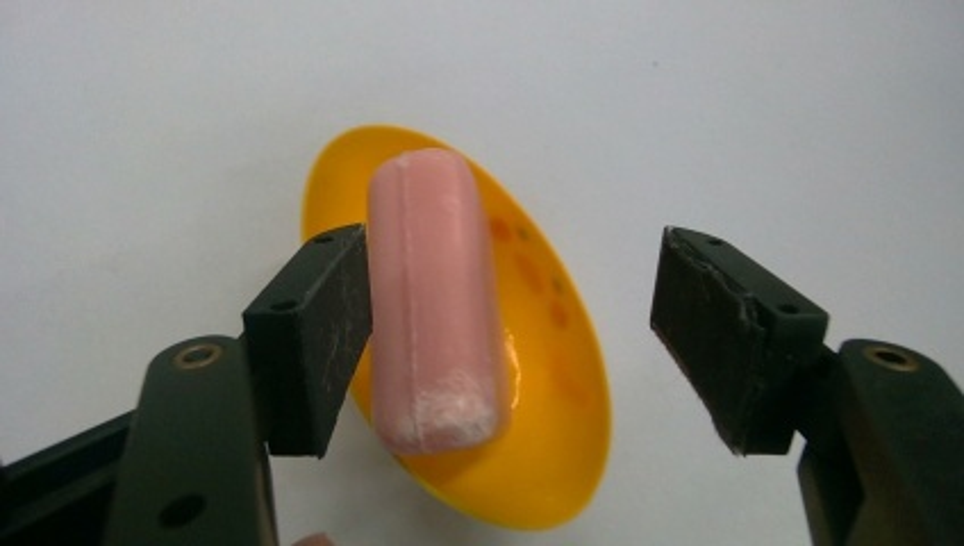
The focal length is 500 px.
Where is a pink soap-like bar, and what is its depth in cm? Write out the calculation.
Pixel: (439, 308)
Edges: (429, 149), (441, 451)
Apparent size = √((441 − 429)² + (451 − 149)²) = 302 px
Physical size ≈ 7.7 cm
Depth = focal length × physical size / apparent size = 500 × 7.7 / 302 = 12.7 cm
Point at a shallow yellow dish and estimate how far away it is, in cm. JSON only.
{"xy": [555, 385], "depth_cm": 15.9}
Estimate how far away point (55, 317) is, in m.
0.162
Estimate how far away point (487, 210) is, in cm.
16.7
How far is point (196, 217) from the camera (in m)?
0.187
